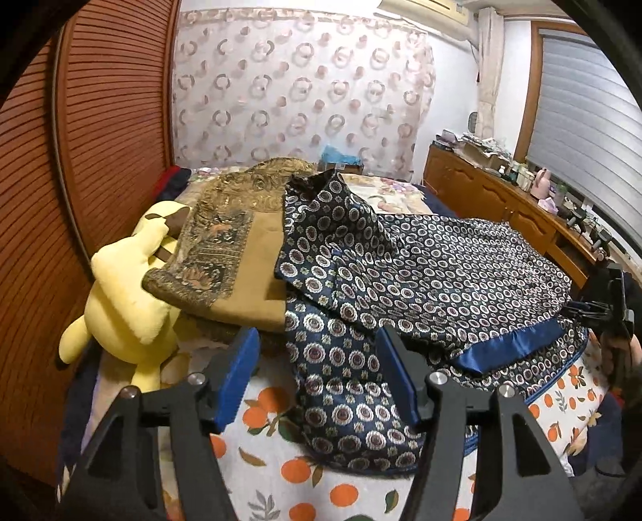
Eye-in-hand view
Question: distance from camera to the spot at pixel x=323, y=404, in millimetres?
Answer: I'd say 149 mm.

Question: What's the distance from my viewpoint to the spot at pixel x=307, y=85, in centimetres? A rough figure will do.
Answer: It's roughly 159 cm from the lens.

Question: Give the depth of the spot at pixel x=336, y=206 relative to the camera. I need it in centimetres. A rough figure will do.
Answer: Its depth is about 25 cm.

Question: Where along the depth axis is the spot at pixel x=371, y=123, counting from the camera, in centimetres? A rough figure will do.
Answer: Somewhere near 186 cm.

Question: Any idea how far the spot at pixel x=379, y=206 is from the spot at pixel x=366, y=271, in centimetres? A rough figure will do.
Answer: Estimated: 98 cm.

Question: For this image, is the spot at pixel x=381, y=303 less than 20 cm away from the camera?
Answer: no

